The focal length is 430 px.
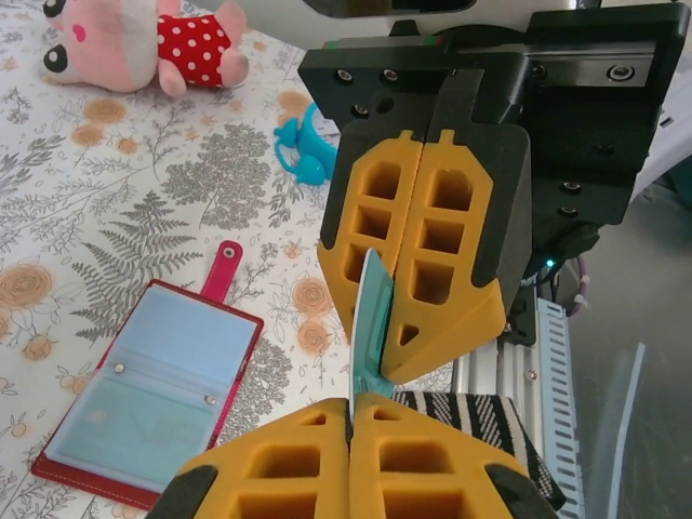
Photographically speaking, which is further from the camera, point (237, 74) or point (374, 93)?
point (237, 74)

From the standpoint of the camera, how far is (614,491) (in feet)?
1.26

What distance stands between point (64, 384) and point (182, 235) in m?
0.16

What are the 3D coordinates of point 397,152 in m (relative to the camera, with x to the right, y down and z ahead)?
(0.015, -0.029, 0.116)

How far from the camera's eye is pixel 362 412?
0.08 m

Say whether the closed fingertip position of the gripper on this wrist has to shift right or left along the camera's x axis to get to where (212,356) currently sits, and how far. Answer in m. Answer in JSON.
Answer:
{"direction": "left", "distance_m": 0.106}

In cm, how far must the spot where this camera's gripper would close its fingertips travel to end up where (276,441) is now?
2.6

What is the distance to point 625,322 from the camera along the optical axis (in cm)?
50.5

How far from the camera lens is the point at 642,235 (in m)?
0.61

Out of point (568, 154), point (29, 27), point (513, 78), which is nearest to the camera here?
point (513, 78)

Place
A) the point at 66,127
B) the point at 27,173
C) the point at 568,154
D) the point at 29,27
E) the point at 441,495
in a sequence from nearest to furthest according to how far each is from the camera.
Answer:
the point at 441,495 → the point at 568,154 → the point at 27,173 → the point at 66,127 → the point at 29,27

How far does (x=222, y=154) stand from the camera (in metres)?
0.47

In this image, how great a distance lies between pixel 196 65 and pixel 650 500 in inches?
24.96

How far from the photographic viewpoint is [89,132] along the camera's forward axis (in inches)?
17.11

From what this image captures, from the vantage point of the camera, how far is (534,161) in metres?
0.14

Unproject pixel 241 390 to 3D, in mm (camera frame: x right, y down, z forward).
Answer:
(-80, 105, 340)

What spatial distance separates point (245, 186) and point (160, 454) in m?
0.27

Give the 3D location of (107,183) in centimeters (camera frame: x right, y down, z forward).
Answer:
(-22.6, -7.4, 40.8)

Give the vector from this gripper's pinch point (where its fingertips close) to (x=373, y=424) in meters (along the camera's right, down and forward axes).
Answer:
(0.004, -0.006, -0.018)

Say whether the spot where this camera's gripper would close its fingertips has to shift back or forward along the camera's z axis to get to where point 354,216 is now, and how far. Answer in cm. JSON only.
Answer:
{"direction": "forward", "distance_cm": 2.7}

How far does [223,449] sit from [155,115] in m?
0.49

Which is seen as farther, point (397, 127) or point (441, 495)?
point (397, 127)

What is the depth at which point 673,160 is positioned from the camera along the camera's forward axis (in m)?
0.33

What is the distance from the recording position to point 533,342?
0.44 m

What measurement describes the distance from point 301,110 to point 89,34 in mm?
239

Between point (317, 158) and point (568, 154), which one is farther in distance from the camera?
point (317, 158)
